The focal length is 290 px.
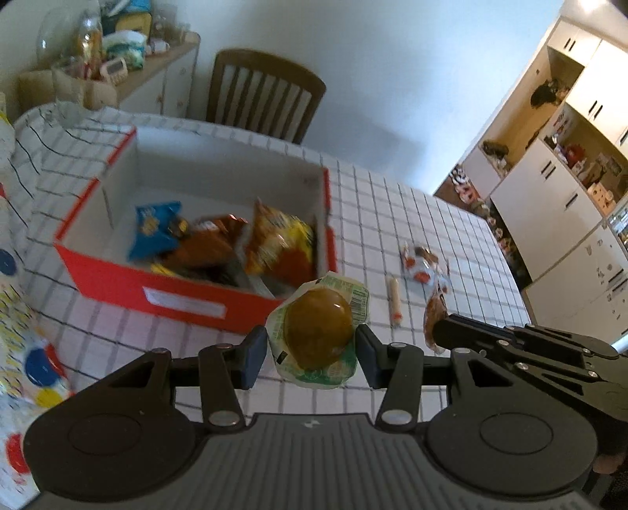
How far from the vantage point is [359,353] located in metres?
0.12

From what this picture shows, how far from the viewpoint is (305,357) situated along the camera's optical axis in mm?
134

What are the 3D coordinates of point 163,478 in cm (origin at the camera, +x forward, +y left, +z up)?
(3.8, 2.7, -4.0)

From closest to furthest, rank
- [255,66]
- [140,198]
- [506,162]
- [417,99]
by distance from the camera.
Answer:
[140,198] → [255,66] → [417,99] → [506,162]

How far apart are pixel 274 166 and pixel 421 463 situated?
377mm

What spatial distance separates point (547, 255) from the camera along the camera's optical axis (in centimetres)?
166.6

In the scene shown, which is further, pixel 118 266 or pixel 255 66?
pixel 255 66

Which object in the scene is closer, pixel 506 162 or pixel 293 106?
pixel 293 106

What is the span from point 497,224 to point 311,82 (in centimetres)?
218.7

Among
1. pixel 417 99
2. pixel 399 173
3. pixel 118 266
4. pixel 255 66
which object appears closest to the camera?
pixel 118 266

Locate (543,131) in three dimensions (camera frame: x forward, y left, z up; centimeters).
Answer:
(173.0, -198.5, 111.2)

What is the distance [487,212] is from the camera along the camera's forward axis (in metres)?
2.30

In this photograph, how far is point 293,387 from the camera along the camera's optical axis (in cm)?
30.1

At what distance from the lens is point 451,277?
0.51 metres

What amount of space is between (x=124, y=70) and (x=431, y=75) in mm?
1067

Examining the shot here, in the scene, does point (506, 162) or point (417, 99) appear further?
point (506, 162)

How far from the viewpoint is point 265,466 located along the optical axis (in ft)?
0.15

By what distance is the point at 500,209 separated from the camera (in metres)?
2.21

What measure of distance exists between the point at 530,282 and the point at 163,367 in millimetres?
2508

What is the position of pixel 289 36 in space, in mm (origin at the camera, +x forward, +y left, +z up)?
(835, 75, 819)

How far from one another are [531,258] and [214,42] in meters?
2.44

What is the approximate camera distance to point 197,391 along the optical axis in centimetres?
26.1

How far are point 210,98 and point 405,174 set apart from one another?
960 mm
